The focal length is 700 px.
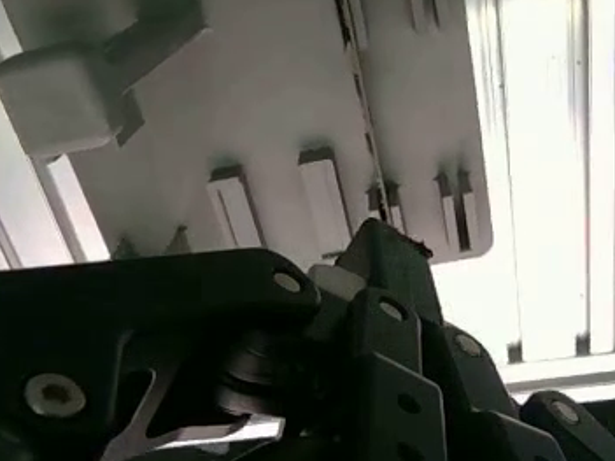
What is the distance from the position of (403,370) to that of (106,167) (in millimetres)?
294

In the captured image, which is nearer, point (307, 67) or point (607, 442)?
point (607, 442)

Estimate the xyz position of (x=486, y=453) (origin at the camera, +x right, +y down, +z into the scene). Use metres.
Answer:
(0.026, 0.032, 0.097)

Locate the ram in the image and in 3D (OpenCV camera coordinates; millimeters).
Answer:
[367,109], at (29, -57, 337)

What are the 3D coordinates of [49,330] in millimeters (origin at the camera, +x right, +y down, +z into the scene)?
(-31, 12, 84)

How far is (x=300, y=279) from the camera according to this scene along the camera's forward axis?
0.120 meters

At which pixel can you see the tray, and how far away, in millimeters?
[256, 39], 330 millimeters

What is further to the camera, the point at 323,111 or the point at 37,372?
the point at 323,111

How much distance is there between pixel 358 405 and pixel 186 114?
278mm

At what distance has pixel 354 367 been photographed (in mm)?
101

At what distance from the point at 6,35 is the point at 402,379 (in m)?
0.317

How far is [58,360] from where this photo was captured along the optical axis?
8.0 centimetres

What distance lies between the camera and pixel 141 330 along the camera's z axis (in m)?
0.092

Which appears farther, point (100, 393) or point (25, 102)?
point (25, 102)

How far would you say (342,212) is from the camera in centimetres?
35.4

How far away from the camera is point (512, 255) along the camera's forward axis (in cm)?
37.7

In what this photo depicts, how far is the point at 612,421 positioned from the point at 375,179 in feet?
4.159

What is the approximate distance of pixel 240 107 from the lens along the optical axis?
0.345m

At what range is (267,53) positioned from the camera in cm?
33.2
